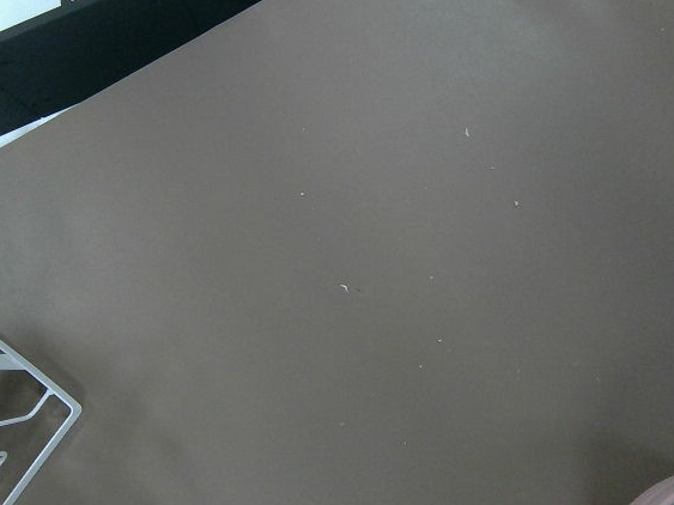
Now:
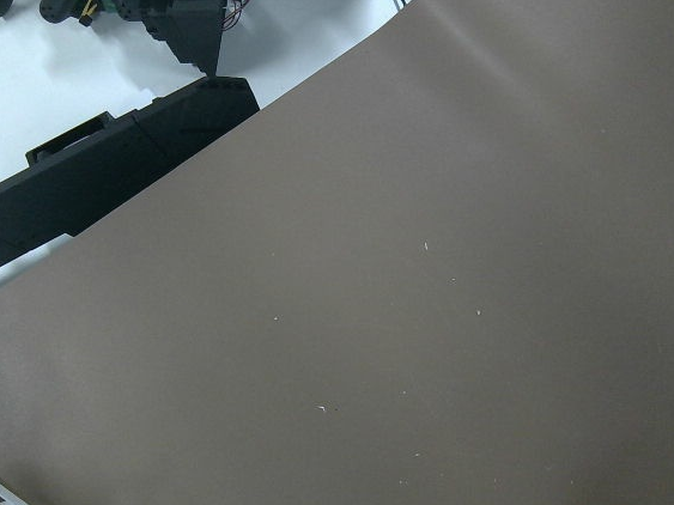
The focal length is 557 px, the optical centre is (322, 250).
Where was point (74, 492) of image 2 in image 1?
[78, 353]
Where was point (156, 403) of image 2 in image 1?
[170, 270]
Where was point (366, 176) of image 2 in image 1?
[409, 56]
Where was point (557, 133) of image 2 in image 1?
[614, 28]
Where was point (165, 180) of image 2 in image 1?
[194, 43]
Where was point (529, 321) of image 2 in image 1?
[568, 216]
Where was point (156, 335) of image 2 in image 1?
[174, 202]
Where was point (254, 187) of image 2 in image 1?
[288, 58]
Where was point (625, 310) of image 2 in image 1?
[668, 212]
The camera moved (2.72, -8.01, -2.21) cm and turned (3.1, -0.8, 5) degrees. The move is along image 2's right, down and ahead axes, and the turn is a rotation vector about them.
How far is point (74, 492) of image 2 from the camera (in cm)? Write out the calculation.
In image 1: (78, 353)
Lens distortion: small
With the camera's turn undone = (78, 353) rotated by (-3.1, 0.8, -5) degrees = (95, 405)
Parallax in y = 405 - 492 = -87 px
Pixels from centre = 405 - 250 = 155 px
Depth = (focal length * move down - pixels from centre * move ahead) / parallax = (557 * (-8.01) - 155 * (-2.21)) / (-87) = (-4461.57 - (-342.55)) / (-87) = -4119.02 / (-87) = 47.3 cm
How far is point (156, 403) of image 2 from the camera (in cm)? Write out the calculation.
In image 1: (170, 270)
Lens distortion: small
With the camera's turn undone = (170, 270) rotated by (-3.1, 0.8, -5) degrees = (181, 313)
Parallax in y = 313 - 403 = -90 px
Pixels from centre = 313 - 250 = 63 px
Depth = (focal length * move down - pixels from centre * move ahead) / parallax = (557 * (-8.01) - 63 * (-2.21)) / (-90) = (-4461.57 - (-139.23)) / (-90) = -4322.34 / (-90) = 48.0 cm
